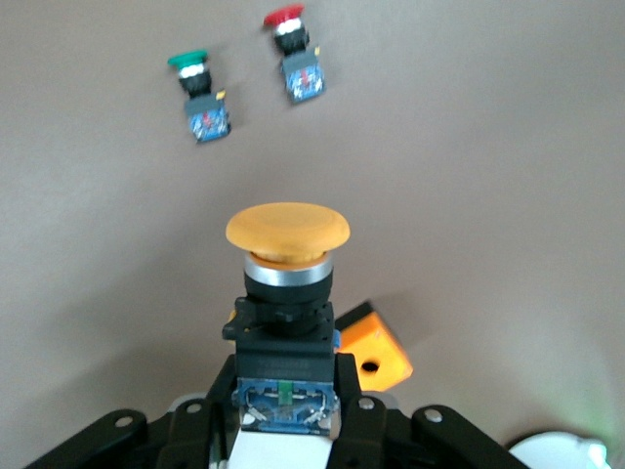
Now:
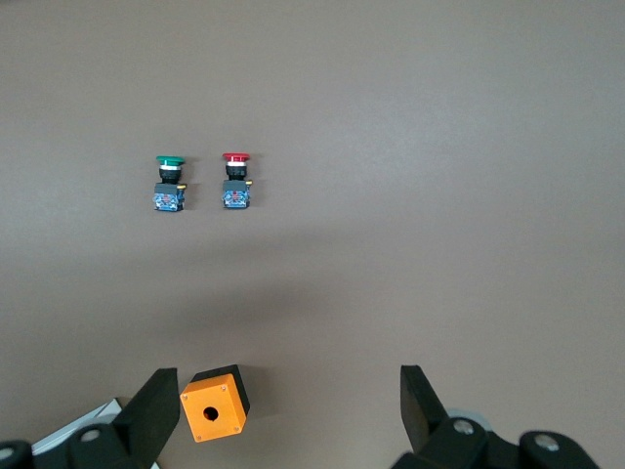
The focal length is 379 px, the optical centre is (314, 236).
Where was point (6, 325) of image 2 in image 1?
[75, 356]
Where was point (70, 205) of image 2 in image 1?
[76, 183]
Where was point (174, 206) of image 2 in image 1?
[222, 128]
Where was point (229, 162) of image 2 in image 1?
[279, 28]
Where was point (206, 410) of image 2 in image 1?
[364, 366]
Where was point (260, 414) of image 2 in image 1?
[412, 343]
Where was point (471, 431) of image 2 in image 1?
on the gripper
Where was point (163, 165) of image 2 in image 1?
[183, 71]
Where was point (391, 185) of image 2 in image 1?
out of view
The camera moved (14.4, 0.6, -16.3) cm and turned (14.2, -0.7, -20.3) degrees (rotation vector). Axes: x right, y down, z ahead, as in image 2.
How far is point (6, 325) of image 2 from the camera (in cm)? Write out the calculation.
Match in image 1: (75, 356)
Lens distortion: small
Corrected for the turn = (75, 356) rotated by (-14.2, 0.7, 20.3) degrees = (15, 364)
Shift in y = 364 - 325 = 39 px
Pixels from centre = 364 - 236 = 128 px
Depth = (focal length * move down - pixels from centre * move ahead) / shift = (379 * 0.6 - 128 * (-16.3)) / 39 = (227.4 - (-2086.4)) / 39 = 2313.8 / 39 = 59.3 cm
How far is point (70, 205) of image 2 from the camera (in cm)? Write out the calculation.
Match in image 1: (76, 183)
Lens distortion: small
Corrected for the turn = (76, 183) rotated by (-14.2, 0.7, 20.3) degrees = (105, 200)
Shift in x = 105 - 70 = 35 px
Pixels from centre = 105 - 314 = -209 px
Depth = (focal length * move right - pixels from centre * move ahead) / shift = (379 * 14.4 - (-209) * (-16.3)) / 35 = (5457.6 - 3406.7) / 35 = 2050.9 / 35 = 58.6 cm
